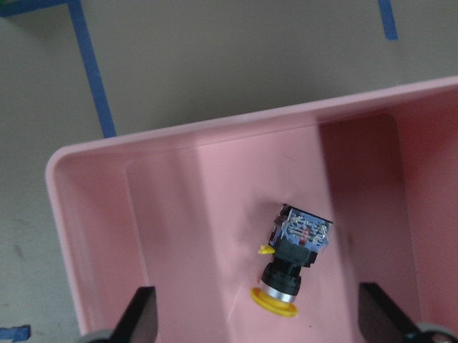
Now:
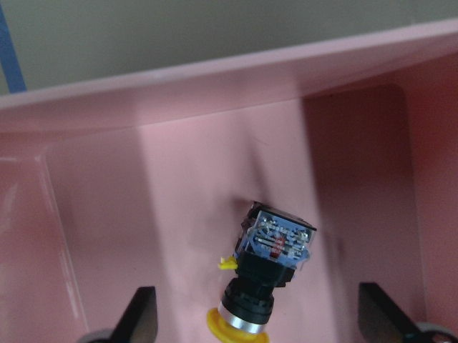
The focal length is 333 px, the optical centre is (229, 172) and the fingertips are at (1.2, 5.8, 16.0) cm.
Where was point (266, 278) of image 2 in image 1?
[296, 259]
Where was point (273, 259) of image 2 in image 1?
[301, 245]
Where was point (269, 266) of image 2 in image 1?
[298, 251]
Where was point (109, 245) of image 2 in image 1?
[173, 239]
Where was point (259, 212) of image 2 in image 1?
[290, 210]
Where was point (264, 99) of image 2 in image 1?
[292, 126]
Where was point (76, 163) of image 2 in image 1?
[149, 175]
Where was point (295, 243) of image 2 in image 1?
[317, 233]
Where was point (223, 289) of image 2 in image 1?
[261, 271]
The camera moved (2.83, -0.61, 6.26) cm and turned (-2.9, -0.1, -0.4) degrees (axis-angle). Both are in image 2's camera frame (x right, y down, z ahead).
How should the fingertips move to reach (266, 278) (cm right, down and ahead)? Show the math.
Match in image 1: (296, 259)
Lens distortion: small
With the camera's turn undone = (296, 259) rotated by (2.9, 0.1, 0.4) degrees = (295, 242)
Parallax in y = 242 - 278 = -36 px
Pixels from centre = 242 - 172 = 70 px
Depth = (focal length * move down - pixels from centre * move ahead) / parallax = (333 * (-0.61) - 70 * 6.26) / (-36) = (-203.13 - 438.2) / (-36) = -641.33 / (-36) = 17.8 cm
Right of the camera = (x - centre x) * depth / focal length = (266 - 229) * 17.8 / 333 = 2.0 cm
Down from the camera = (y - centre y) * depth / focal length = (278 - 172) * 17.8 / 333 = 5.7 cm
Offset = (right, down, depth) - fingertips = (2.0, 5.7, 17.8) - (1.2, 5.8, 16.0) = (0.8, -0.1, 1.8) cm
Between the fingers? no
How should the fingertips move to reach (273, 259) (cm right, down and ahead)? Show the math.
Match in image 1: (301, 245)
Lens distortion: small
With the camera's turn undone = (301, 245) rotated by (2.9, 0.1, 0.4) degrees = (300, 228)
Parallax in y = 228 - 259 = -31 px
Pixels from centre = 228 - 172 = 56 px
Depth = (focal length * move down - pixels from centre * move ahead) / parallax = (333 * (-0.61) - 56 * 6.26) / (-31) = (-203.13 - 350.56) / (-31) = -553.69 / (-31) = 17.9 cm
Right of the camera = (x - centre x) * depth / focal length = (273 - 229) * 17.9 / 333 = 2.4 cm
Down from the camera = (y - centre y) * depth / focal length = (259 - 172) * 17.9 / 333 = 4.7 cm
Offset = (right, down, depth) - fingertips = (2.4, 4.7, 17.9) - (1.2, 5.8, 16.0) = (1.2, -1.1, 1.9) cm
Between the fingers? no
